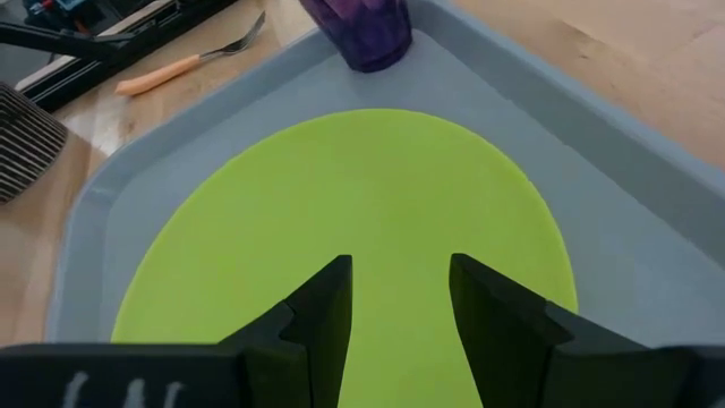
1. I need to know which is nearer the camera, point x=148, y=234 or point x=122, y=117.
point x=148, y=234
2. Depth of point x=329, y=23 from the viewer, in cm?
26.1 cm
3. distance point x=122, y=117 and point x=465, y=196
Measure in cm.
40.8 cm
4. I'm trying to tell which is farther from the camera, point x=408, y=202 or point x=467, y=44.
point x=467, y=44
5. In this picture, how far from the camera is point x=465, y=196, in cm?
19.7 cm
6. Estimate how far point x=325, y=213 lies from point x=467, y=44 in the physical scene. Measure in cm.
15.6 cm
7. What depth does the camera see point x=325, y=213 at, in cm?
23.5 cm
